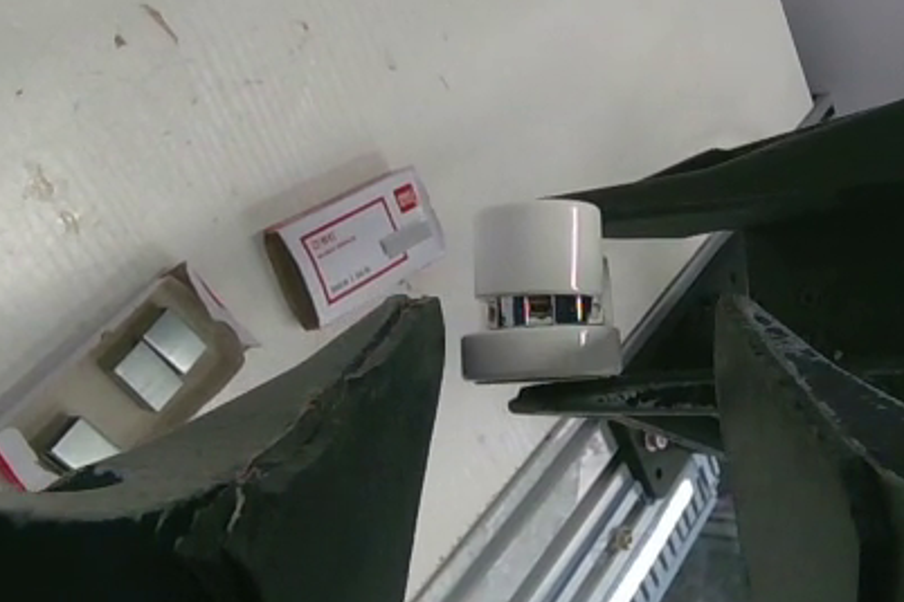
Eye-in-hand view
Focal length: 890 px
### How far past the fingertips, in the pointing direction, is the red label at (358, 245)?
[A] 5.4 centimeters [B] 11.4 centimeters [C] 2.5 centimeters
[B]

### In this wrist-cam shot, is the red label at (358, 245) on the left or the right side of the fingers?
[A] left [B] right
[A]

